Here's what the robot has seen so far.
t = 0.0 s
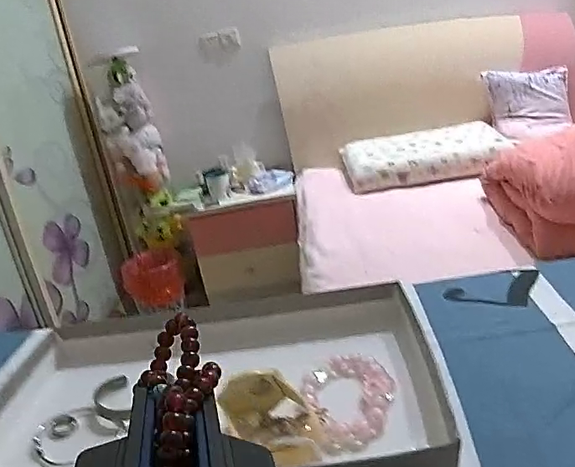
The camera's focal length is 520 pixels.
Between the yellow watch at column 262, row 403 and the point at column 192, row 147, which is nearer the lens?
yellow watch at column 262, row 403
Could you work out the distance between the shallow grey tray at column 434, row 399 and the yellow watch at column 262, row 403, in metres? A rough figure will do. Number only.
0.1
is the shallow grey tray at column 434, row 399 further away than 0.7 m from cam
No.
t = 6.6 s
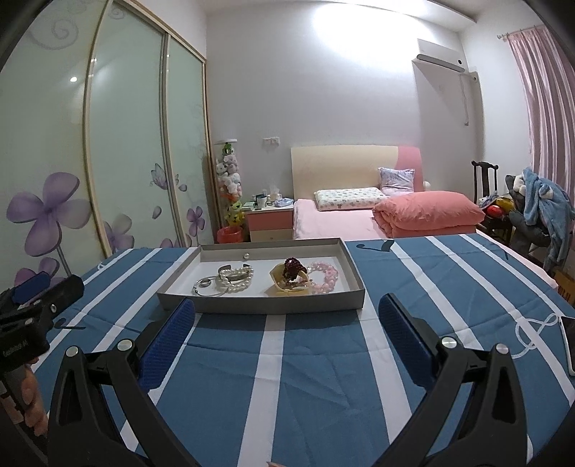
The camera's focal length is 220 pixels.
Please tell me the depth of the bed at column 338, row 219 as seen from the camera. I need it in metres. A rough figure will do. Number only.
1.6
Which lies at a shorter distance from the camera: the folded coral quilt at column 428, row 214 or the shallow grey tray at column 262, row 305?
shallow grey tray
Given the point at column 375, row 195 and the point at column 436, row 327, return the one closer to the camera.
point at column 436, row 327
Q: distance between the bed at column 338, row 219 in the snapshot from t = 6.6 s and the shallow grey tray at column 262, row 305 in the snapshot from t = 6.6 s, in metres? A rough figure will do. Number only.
1.4
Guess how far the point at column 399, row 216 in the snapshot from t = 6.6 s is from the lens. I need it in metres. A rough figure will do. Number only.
1.1
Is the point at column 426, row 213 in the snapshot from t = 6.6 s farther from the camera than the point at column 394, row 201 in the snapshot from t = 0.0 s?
No.
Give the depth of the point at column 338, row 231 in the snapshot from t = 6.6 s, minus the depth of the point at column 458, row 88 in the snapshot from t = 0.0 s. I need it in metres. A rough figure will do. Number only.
-0.7
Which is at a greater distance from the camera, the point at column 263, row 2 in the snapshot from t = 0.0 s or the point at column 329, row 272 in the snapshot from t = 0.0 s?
point at column 263, row 2 in the snapshot from t = 0.0 s
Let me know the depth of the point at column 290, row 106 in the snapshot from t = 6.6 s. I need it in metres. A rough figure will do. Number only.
2.0
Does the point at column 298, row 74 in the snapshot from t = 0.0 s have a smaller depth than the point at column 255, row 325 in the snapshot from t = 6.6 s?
No.
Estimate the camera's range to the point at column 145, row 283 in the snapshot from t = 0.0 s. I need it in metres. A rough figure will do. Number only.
2.0
